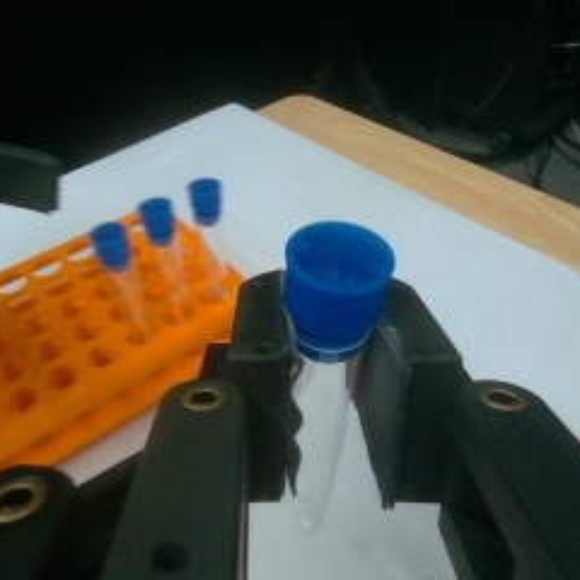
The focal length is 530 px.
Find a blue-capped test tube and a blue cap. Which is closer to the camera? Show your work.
Blue-capped test tube: pixel (155, 209), depth ≈ 24.2 cm
Blue cap: pixel (339, 259), depth ≈ 7.2 cm
Depths: 7.2 < 24.2
Closer: blue cap
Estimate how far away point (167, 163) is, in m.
0.504
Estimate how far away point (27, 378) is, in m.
0.263
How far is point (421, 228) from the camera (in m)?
0.399
